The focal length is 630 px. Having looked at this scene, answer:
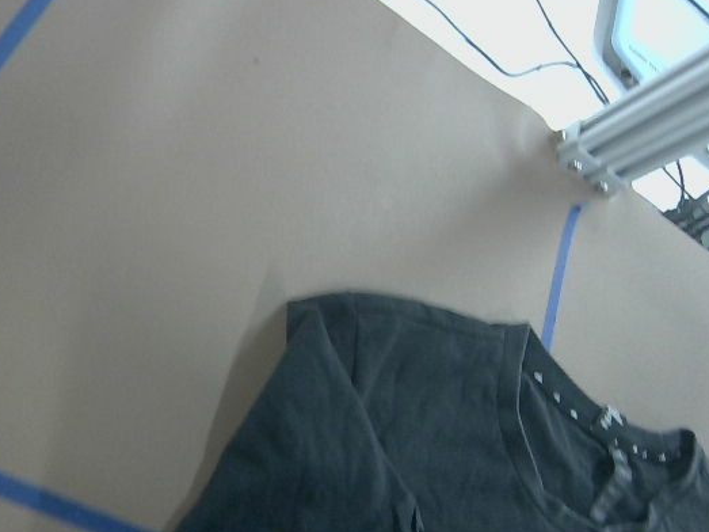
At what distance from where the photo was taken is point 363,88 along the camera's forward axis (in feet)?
1.502

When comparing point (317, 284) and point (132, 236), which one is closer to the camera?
point (132, 236)

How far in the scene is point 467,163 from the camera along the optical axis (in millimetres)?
486

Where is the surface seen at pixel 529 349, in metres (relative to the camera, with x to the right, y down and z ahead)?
(0.125, 0.060, 0.457)

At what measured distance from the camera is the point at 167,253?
0.350 m

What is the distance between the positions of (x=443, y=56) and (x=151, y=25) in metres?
0.230

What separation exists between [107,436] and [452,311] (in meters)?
0.236

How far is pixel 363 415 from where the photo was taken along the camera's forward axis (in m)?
0.373

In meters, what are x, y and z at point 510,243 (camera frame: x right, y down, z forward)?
(0.118, -0.017, 0.484)

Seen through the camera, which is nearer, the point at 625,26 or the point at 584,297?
the point at 584,297

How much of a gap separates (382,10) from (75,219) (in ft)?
0.945

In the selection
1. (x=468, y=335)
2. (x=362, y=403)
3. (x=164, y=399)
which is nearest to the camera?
(x=164, y=399)

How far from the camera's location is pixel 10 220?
314 mm

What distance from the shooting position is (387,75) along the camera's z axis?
0.473 m

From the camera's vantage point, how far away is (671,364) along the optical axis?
536 millimetres

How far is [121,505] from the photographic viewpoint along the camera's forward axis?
30.0 centimetres

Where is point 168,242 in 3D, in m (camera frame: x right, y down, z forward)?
(-0.105, -0.013, 0.352)

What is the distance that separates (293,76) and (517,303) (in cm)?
22.7

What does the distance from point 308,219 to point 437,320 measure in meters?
0.110

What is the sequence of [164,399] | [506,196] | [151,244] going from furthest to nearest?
[506,196]
[151,244]
[164,399]

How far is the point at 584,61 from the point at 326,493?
0.647 meters

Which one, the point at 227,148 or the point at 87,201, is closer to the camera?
the point at 87,201

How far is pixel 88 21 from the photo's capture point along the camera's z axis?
36.8cm
